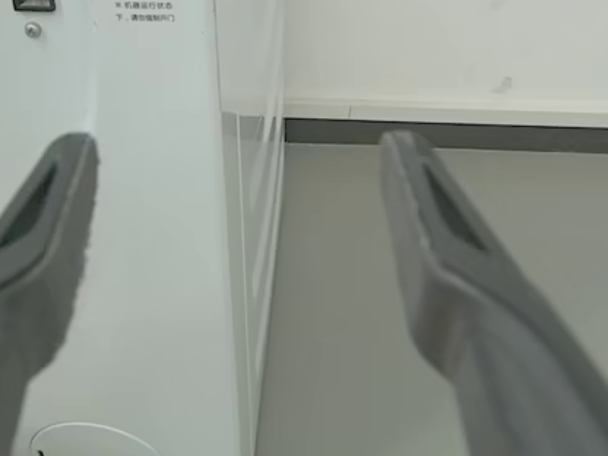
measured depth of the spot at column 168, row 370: 20.3 in
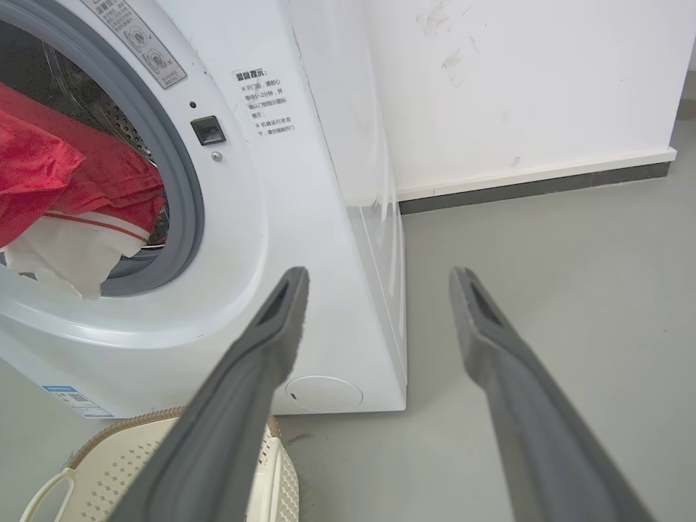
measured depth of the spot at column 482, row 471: 18.9 in
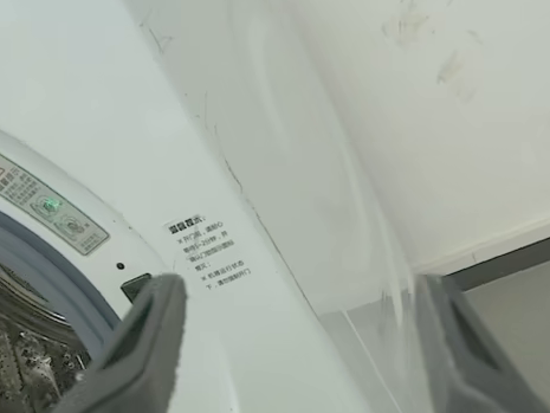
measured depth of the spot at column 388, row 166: 37.4 in
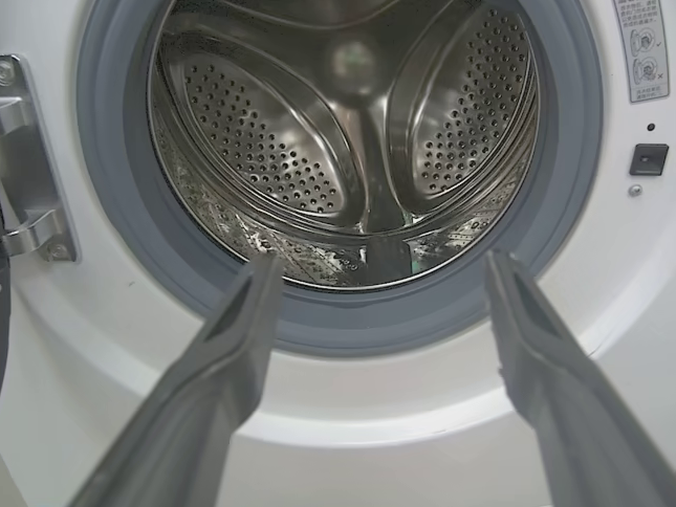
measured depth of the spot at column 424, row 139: 28.5 in
